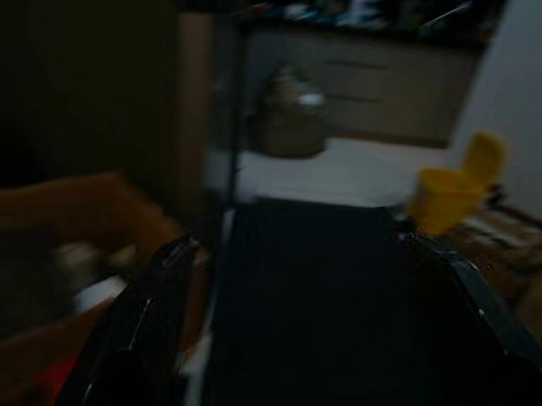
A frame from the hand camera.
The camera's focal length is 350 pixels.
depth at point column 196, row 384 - 883 millimeters
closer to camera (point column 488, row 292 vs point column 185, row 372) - point column 488, row 292
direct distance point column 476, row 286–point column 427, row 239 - 23 millimeters
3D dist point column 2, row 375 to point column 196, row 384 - 610 millimeters
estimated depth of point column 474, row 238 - 1072 millimeters
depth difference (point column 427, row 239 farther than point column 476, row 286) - 22 millimeters
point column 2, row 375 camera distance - 354 millimeters
